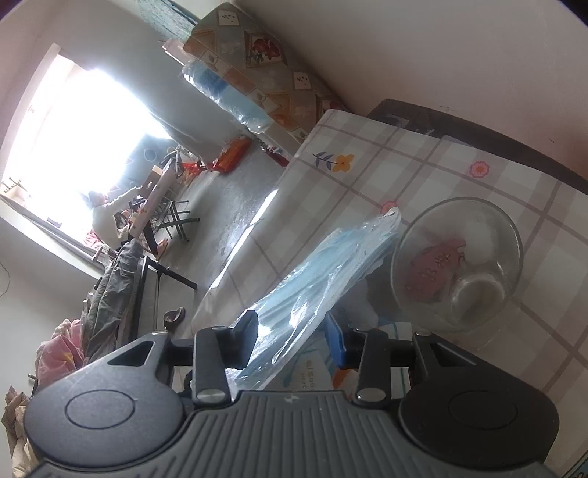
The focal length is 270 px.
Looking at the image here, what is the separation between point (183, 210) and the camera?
277.3cm

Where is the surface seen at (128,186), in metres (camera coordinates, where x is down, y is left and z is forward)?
(-0.922, 2.320, 3.303)

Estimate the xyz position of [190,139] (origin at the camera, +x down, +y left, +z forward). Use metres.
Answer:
(-1.040, 0.952, 2.260)

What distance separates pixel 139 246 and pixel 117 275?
256 mm

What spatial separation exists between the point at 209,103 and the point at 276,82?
1.807 metres

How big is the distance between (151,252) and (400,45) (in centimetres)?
282.1

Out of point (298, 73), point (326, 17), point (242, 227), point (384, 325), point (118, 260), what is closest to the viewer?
point (384, 325)

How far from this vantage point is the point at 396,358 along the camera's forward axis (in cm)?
8.1

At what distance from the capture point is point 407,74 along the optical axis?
42.9cm

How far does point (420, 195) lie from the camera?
24.9cm

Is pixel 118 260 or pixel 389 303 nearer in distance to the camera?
pixel 389 303

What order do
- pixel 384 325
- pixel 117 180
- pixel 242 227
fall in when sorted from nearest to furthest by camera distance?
1. pixel 384 325
2. pixel 242 227
3. pixel 117 180

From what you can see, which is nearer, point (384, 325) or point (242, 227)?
point (384, 325)

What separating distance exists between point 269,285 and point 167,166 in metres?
2.535

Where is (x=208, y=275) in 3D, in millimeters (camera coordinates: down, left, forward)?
(138, 511, 1592)

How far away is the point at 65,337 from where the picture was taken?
85.7 centimetres

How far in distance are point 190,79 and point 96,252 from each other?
2597 millimetres

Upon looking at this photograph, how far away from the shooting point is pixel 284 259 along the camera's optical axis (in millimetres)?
362

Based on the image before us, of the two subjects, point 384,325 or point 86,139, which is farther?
point 86,139

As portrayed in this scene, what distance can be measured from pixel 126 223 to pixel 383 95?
2800 millimetres

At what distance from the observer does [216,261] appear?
159.4 cm

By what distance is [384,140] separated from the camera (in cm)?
32.0

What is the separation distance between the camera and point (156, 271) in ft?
4.824
